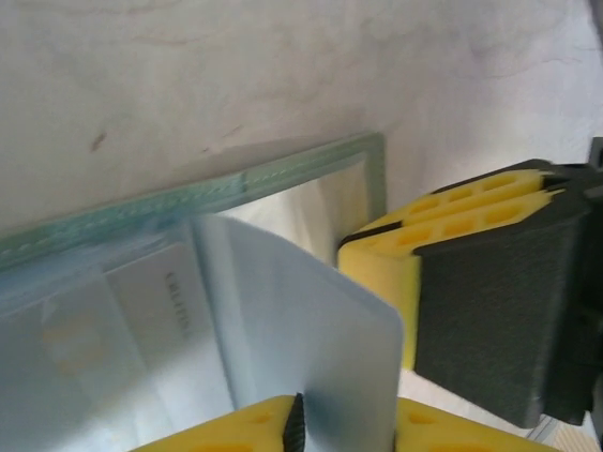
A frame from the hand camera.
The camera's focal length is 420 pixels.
Is the card holder at (162,209) within a radius of 8.2 cm around the gripper fingertips? (Y/N) Y
Is the bluish card at (311,353) within a radius of 4 cm around the gripper fingertips? (Y/N) Y
